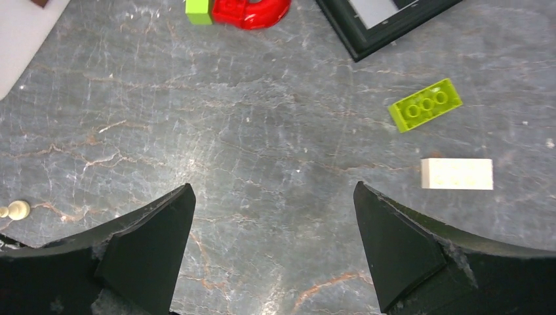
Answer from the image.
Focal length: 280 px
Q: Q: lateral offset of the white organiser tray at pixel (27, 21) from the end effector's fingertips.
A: Left by 268 mm
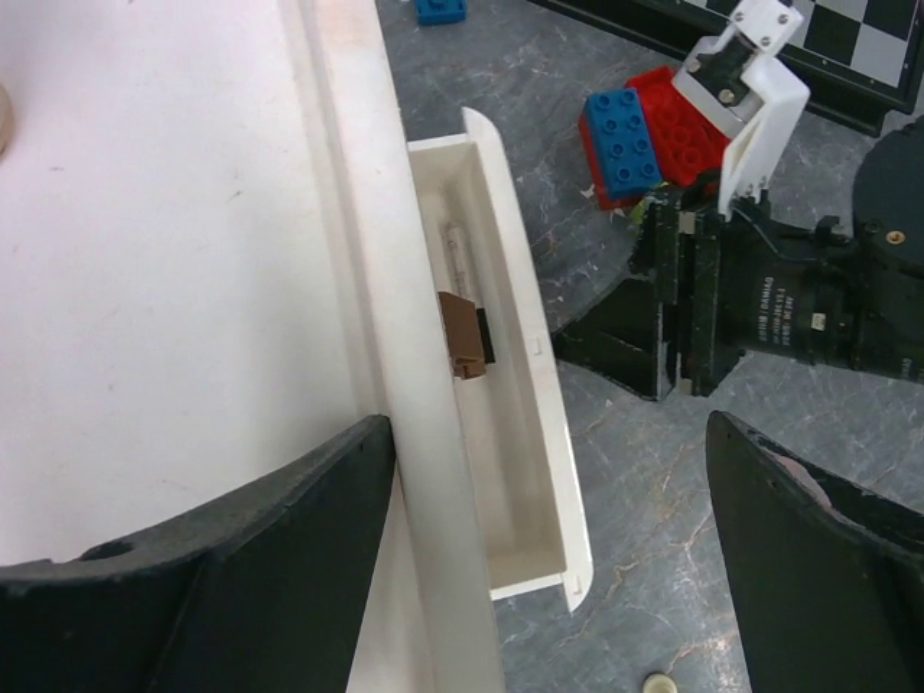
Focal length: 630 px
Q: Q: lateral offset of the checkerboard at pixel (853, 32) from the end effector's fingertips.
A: Right by 207 mm
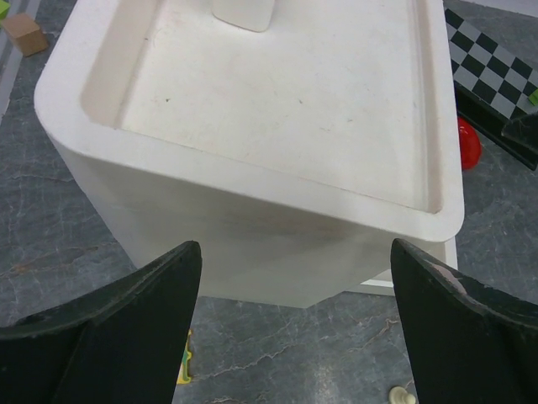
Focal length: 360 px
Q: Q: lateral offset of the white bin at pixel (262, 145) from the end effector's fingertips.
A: Left by 16 mm
